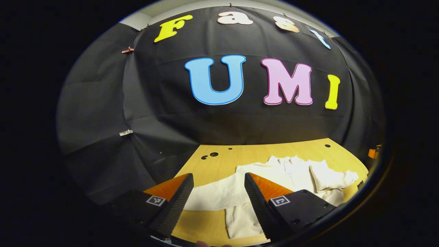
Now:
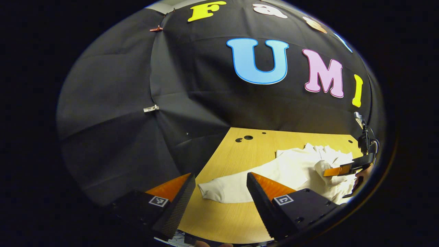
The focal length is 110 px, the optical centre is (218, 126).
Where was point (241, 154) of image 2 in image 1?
[203, 171]
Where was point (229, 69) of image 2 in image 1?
[188, 92]
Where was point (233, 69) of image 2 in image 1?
[191, 92]
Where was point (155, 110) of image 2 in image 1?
[129, 134]
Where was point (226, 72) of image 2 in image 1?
[187, 95]
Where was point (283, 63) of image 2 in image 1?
[239, 79]
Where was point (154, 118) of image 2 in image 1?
[129, 141]
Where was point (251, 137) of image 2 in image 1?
[217, 153]
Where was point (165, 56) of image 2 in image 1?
[136, 81]
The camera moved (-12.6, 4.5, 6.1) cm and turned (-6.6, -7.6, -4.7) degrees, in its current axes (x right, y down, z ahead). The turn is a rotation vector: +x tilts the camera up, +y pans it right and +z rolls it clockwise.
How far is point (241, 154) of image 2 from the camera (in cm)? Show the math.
Match in image 1: (203, 171)
Lens distortion: too large to triangulate
Depth ≈ 44.9 cm
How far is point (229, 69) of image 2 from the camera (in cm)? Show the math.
Match in image 1: (188, 92)
Lens distortion: too large to triangulate
Depth ≈ 49.8 cm
